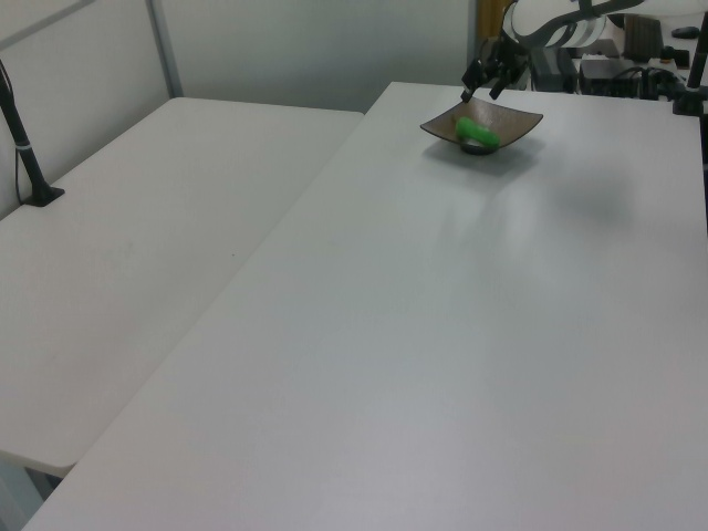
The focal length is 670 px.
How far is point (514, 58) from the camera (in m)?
1.353
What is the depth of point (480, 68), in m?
1.365
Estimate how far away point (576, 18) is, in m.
1.103
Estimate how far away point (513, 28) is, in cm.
119.3
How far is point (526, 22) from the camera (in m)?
1.165
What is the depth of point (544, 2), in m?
1.138
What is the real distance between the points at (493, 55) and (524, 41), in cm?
18.3
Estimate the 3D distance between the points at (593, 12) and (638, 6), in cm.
6.9
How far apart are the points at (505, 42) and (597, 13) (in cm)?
27.9
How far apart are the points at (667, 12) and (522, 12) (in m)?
0.234
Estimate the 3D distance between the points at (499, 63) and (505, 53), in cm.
3.5
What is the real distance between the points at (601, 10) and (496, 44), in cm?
31.2
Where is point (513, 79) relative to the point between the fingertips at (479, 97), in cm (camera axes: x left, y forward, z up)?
-7.1, -1.6, 3.7
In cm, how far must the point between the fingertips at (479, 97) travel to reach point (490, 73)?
8.5
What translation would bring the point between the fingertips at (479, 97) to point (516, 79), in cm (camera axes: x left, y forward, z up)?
-7.6, -1.8, 3.6
